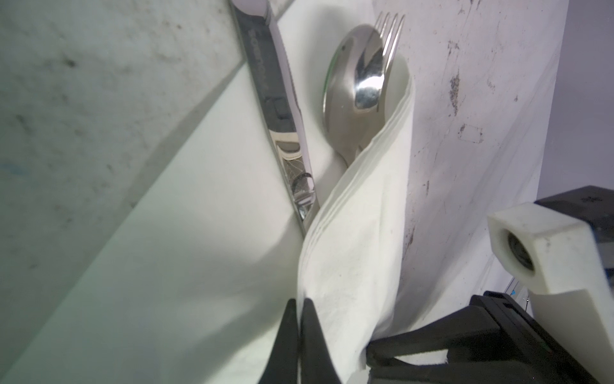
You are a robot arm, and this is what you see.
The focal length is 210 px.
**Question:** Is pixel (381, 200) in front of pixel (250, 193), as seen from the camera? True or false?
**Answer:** false

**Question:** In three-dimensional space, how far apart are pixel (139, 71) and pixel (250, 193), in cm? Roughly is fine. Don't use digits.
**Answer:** five centimetres

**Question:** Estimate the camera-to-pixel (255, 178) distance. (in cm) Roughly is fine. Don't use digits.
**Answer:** eight centimetres

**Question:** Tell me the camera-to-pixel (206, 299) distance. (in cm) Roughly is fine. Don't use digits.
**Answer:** eight centimetres

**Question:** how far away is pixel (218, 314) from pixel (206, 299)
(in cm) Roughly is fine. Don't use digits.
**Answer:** one centimetre

